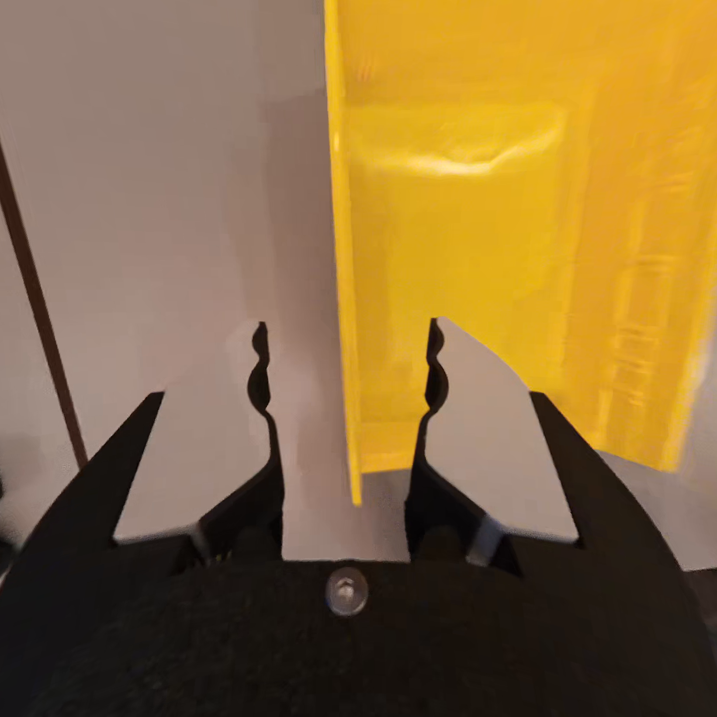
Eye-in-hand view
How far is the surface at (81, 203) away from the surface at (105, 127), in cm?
About 5.5 cm

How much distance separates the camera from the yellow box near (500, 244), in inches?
About 11.1 in

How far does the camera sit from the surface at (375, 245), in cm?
About 27.2 cm

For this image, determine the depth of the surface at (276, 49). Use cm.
About 22.7 cm

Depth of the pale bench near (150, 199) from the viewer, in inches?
About 9.7 in

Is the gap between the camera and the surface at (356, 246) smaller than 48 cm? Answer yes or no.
Yes

